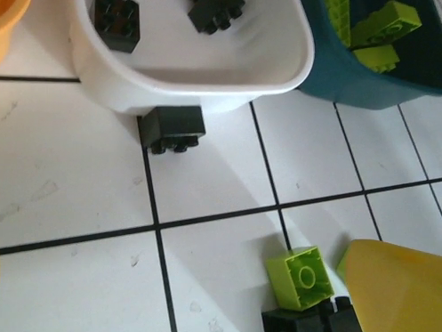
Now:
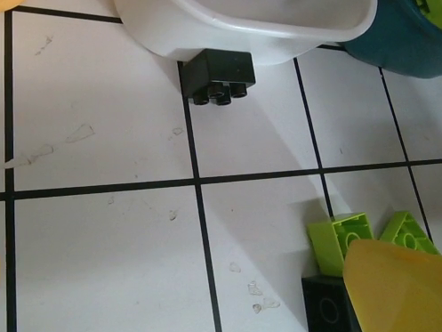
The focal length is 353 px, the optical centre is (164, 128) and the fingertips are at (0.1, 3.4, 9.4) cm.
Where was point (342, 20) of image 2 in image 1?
[281, 73]
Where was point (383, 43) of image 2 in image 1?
[328, 82]
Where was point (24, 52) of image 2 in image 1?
out of view
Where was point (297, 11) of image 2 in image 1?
[249, 58]
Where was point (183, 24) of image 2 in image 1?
[133, 91]
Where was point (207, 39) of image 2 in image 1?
[158, 99]
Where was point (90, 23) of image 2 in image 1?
[51, 86]
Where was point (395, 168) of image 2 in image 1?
[351, 198]
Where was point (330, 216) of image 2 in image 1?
[288, 250]
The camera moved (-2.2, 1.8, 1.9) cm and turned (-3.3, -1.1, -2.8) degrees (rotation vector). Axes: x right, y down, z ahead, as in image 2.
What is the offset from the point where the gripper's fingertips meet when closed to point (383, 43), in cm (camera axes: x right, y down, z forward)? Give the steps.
In image 1: (328, 82)
Lens distortion: small
Corrected for the turn = (328, 82) rotated by (3.3, 1.1, 2.8) degrees = (340, 69)
Parallax in x = 340 - 383 = -43 px
Pixels from centre = 340 - 164 = 176 px
Depth = (focal length * move right - pixels from centre * move ahead) / parallax = (353 * (-2.2) - 176 * 1.9) / (-43) = (-776.6 - 334.4) / (-43) = -1111 / (-43) = 25.8 cm
Right of the camera: about 16.2 cm
Down from the camera: about -6.3 cm
From the fingertips = (right, down, depth) - fingertips = (16.2, -6.3, 25.8) - (0.1, 3.4, 9.4) = (16.1, -9.7, 16.4) cm
Would the fingertips close on that exact spot? no
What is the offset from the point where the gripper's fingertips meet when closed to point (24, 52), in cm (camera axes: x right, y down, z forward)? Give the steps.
In image 1: out of view, so can't triangulate
Depth: about 18.4 cm
Right of the camera = (x - centre x) * depth / focal length = (24 - 164) * 18.4 / 353 = -7.3 cm
Down from the camera = (y - centre y) * depth / focal length = (52 - 128) * 18.4 / 353 = -4.0 cm
From the fingertips = (right, down, depth) - fingertips = (-7.3, -4.0, 18.4) - (0.1, 3.4, 9.4) = (-7.4, -7.4, 9.0) cm
Would the fingertips close on that exact spot? no
